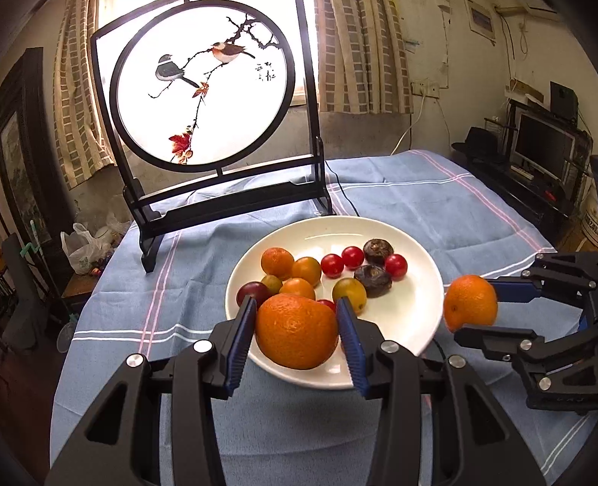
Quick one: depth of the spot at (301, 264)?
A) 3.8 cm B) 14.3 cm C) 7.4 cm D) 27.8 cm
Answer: D
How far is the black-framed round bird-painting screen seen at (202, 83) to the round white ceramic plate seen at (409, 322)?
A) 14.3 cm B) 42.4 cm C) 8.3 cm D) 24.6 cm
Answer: B
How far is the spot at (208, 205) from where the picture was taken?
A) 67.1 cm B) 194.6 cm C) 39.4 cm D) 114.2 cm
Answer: C
